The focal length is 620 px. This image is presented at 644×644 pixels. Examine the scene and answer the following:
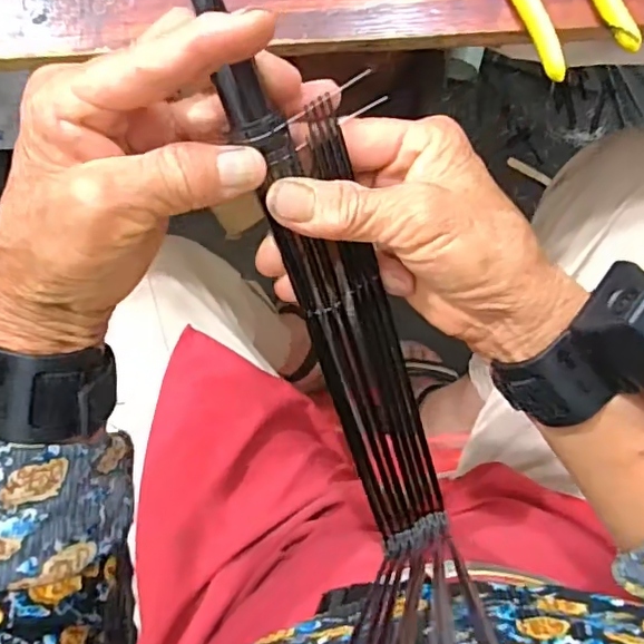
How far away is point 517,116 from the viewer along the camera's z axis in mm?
989

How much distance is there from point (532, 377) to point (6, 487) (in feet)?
0.689

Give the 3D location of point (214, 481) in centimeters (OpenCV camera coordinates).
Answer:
(-7.5, 11.2, 46.6)

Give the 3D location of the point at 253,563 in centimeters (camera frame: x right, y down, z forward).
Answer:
(-4.3, 15.6, 43.2)

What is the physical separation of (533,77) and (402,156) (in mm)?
855

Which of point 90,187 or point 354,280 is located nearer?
point 90,187

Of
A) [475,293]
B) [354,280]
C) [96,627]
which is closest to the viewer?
[475,293]

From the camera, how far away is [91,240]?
0.220 meters

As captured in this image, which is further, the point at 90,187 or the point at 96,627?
the point at 96,627

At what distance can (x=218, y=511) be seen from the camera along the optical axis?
0.460 metres

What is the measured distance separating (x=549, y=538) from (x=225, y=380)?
0.253 m

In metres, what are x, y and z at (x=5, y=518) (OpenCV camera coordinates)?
(-0.120, 0.073, 0.255)

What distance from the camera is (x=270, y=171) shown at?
0.789 ft

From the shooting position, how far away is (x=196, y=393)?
48.7 centimetres

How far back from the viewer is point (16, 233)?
22.8 centimetres

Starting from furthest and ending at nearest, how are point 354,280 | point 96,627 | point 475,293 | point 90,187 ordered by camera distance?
1. point 96,627
2. point 354,280
3. point 475,293
4. point 90,187

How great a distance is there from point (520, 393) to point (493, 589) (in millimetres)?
87

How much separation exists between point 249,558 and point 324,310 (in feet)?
0.775

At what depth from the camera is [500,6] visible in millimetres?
305

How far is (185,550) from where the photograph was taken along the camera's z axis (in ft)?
1.475

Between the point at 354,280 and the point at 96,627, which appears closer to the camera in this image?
the point at 354,280

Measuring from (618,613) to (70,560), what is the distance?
223mm

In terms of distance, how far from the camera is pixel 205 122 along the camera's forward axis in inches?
9.80
